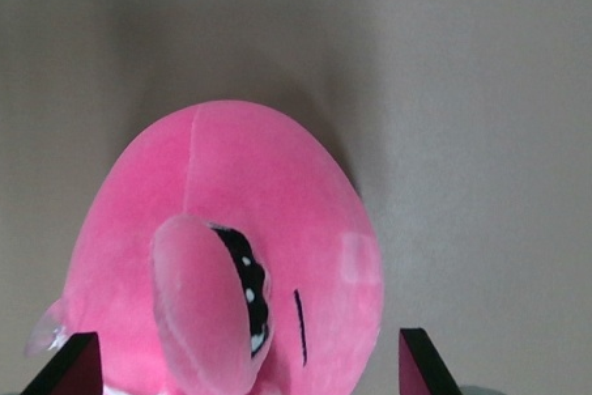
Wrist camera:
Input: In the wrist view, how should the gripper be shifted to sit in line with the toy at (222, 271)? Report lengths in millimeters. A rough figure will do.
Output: 9 millimeters left, 22 millimeters up
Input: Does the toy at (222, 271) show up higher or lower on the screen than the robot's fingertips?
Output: higher
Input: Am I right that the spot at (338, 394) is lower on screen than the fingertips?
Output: yes
